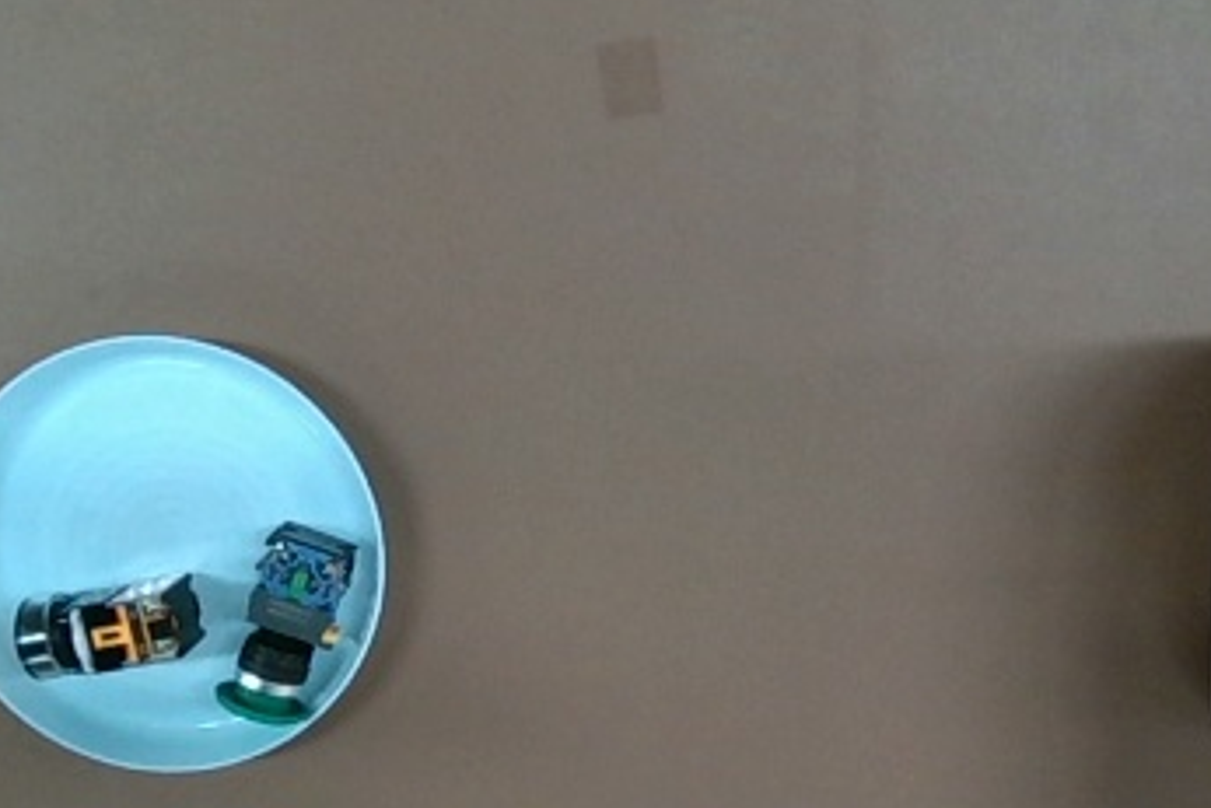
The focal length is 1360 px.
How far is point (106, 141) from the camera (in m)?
0.541
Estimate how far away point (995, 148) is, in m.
0.548
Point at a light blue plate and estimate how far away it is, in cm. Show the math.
Pixel: (138, 456)
Opposite edges: (159, 337), (159, 771)
Span in pixels = 771 − 337 = 434 px
Physical span ≈ 18.4 cm
Distance from the camera = focal length × physical span / span in pixels = 1360 × 18.4 / 434 = 57.7 cm
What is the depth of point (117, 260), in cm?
55.0
